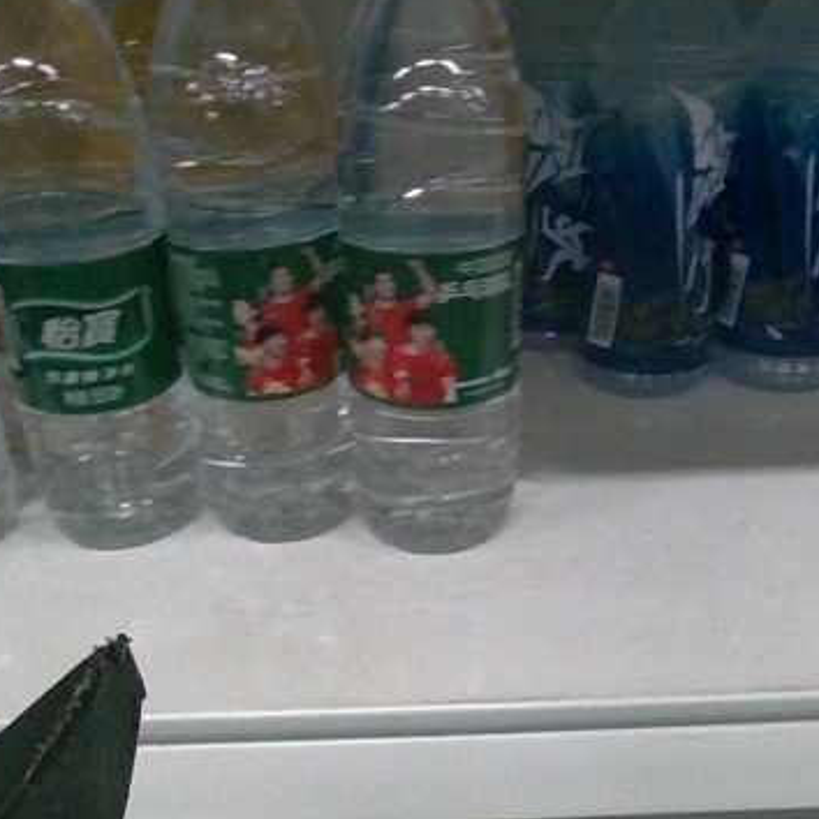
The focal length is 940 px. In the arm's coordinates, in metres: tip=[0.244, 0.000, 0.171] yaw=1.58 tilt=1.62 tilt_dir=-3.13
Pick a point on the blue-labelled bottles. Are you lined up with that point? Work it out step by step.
Blue-labelled bottles: at (760, 200)
Where the gripper would land, going straight down: below the picture
Gap right in the picture ≈ 0.144 m
Gap up in the picture ≈ 0.368 m
Picture right, in the arm's axes = (cos(yaw), sin(yaw)) = (cos(1.58), sin(1.58)) = (-0.009, 1.000)
Picture up, in the arm's axes = (-sin(yaw), cos(yaw)) = (-1.000, -0.009)
Move = gap right × picture right + gap up × picture up = 0.144 × (-0.009, 1.000) + 0.368 × (-1.000, -0.009) = (-0.369, 0.141) m
Target = tip + move = (0.244, 0.000) + (-0.369, 0.141) = (-0.125, 0.141) m
Distance to move = √((-0.369)² + 0.141²) = 0.395 m
Lined up (within 0.02 m)? 0.395 ≥ 0.02, so no
